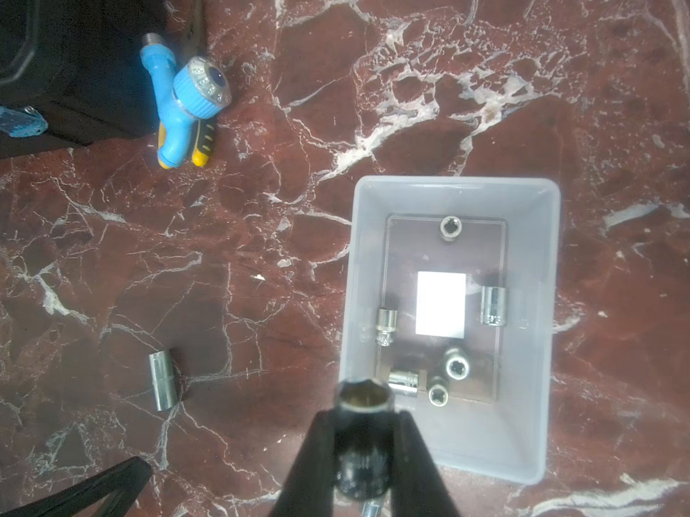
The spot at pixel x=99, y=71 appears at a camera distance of 9.8 inches.
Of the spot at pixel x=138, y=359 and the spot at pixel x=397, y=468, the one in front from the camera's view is the spot at pixel x=397, y=468.
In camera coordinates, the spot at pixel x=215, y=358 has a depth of 11.3 inches.
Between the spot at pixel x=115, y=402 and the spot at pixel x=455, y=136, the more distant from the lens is the spot at pixel x=115, y=402.
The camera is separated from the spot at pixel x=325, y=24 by 10.7 inches.
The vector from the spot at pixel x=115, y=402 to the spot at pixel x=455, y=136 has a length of 15.4 inches.
